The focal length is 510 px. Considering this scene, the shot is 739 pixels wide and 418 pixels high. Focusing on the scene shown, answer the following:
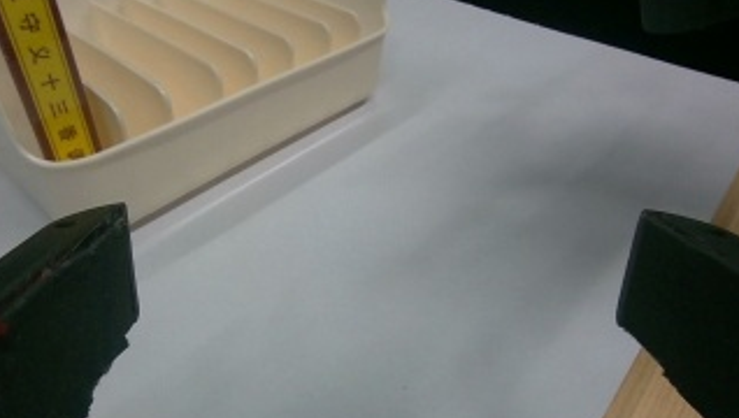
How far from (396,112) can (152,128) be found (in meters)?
0.163

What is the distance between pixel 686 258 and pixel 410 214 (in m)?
0.184

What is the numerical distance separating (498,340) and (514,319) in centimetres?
1.4

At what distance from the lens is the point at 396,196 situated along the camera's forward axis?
270 mm

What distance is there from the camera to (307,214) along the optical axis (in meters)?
0.254

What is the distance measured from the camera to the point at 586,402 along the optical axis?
0.190m

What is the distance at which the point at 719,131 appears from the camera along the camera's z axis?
347mm

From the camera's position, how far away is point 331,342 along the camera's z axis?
0.653 feet

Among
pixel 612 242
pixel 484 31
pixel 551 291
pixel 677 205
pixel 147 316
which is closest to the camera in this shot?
pixel 147 316

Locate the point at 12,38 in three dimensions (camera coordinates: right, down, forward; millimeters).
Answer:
(-128, -61, 170)

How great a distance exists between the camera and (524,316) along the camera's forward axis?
0.714 ft

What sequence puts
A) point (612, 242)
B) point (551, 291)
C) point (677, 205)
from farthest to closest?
point (677, 205) > point (612, 242) > point (551, 291)

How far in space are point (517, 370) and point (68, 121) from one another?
0.206 m

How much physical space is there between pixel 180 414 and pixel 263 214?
0.350ft

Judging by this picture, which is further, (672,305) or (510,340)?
(510,340)

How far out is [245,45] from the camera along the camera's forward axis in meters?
0.277

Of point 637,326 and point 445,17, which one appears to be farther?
point 445,17

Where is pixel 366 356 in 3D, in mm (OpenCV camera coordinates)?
(-2, 57, 196)

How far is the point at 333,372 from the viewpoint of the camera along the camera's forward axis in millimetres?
189

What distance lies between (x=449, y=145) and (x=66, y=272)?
0.874 feet

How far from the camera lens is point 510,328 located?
212mm

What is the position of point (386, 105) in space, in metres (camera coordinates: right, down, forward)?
(0.011, -0.069, 0.341)

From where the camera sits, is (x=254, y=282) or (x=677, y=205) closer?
(x=254, y=282)
